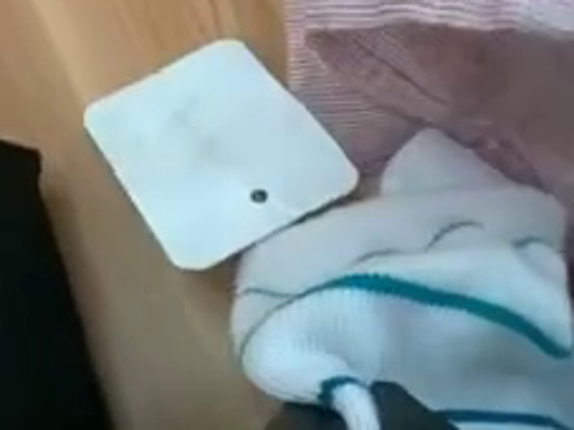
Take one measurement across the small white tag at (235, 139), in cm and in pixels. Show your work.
Actual span ≈ 3.5 cm
Endpoints: (131, 204), (297, 101)
Span in the image = √((297 - 131)² + (204 - 101)²) = 195 px
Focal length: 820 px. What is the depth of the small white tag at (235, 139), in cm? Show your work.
Distance from the camera = focal length · actual span / span in the image = 820 · 3.5 / 195 = 14.7 cm
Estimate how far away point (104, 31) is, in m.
0.162
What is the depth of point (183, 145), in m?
0.148
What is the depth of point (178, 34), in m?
0.163
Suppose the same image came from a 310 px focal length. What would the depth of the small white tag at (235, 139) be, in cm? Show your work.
Distance from the camera = focal length · actual span / span in the image = 310 · 3.5 / 195 = 5.6 cm
